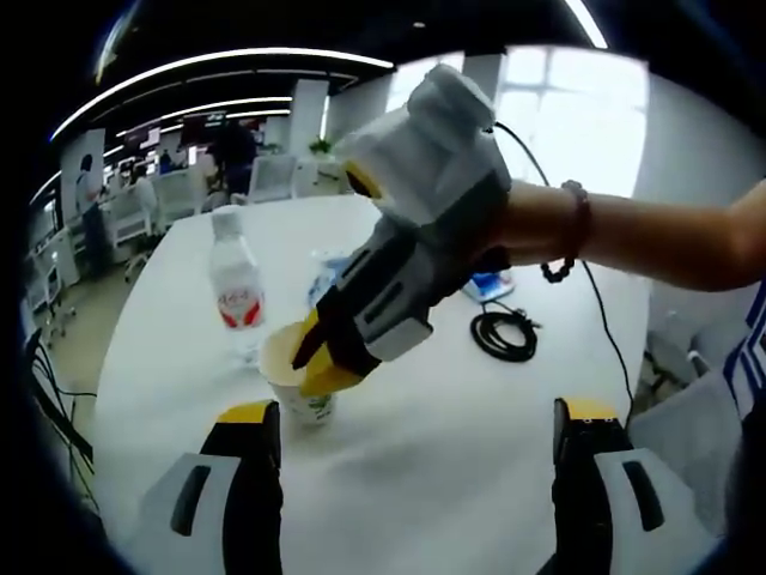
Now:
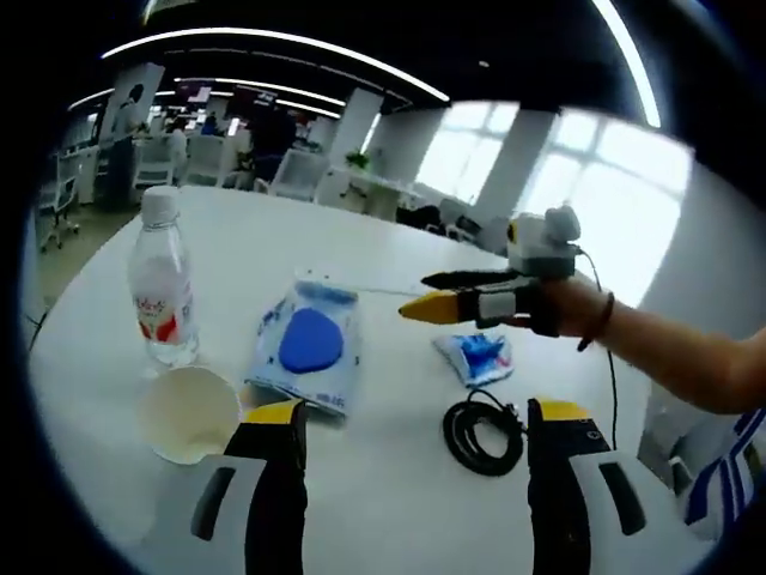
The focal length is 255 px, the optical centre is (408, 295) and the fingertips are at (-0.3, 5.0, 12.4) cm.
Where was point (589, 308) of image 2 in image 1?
[557, 217]
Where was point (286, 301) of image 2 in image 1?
[320, 277]
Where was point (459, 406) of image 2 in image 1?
[478, 318]
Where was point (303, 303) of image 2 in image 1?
[333, 274]
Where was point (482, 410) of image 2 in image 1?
[497, 317]
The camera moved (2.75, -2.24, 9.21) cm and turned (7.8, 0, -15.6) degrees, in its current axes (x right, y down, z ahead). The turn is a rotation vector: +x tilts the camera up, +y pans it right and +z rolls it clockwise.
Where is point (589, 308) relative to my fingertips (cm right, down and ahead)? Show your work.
In image 1: (557, 217)
Lens distortion: too large to triangulate
Depth by eye ≈ 20.6 cm
Right of the camera ≈ 17.9 cm
Down from the camera ≈ 1.3 cm
Offset = (right, down, depth) - fingertips = (17.9, 1.3, 20.6) - (-0.3, 5.0, 12.4) = (18.2, -3.7, 8.2) cm
Would closing now pinch that exact spot? no
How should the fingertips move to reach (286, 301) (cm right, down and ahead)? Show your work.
In image 1: (320, 277)
Lens distortion: too large to triangulate
Depth by eye ≈ 33.0 cm
Right of the camera ≈ -17.2 cm
Down from the camera ≈ 0.8 cm
Offset = (right, down, depth) - fingertips = (-17.2, 0.8, 33.0) - (-0.3, 5.0, 12.4) = (-16.9, -4.2, 20.6) cm
Would closing now pinch that exact spot? no
